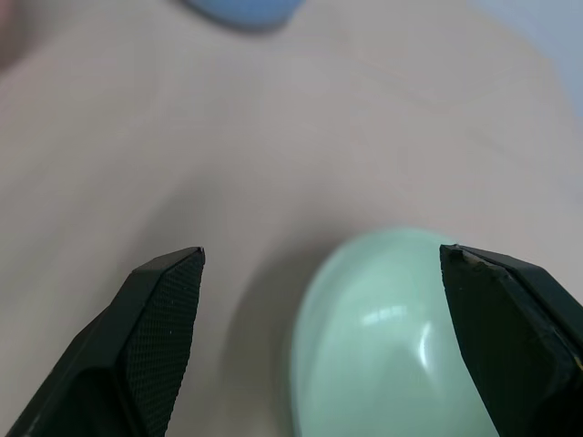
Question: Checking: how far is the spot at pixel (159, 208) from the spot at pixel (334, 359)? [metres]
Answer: Around 0.106 meters

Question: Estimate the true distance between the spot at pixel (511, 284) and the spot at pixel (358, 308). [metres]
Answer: Around 0.109 meters

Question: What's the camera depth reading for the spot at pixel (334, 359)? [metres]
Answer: Around 0.163 meters

